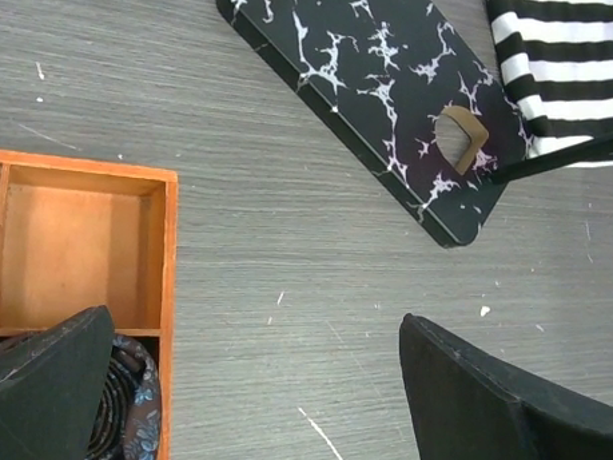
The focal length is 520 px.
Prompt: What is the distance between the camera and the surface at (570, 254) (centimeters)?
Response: 49.5

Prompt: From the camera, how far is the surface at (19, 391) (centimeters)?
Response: 8.6

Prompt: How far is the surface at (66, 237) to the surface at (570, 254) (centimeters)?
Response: 43.0

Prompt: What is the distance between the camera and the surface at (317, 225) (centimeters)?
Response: 37.4

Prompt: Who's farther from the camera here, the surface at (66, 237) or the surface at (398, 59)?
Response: surface at (398, 59)

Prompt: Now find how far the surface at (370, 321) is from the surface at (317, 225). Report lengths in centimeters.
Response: 8.1

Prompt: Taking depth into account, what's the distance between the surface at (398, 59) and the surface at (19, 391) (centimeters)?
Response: 37.4

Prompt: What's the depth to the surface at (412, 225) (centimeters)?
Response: 41.4

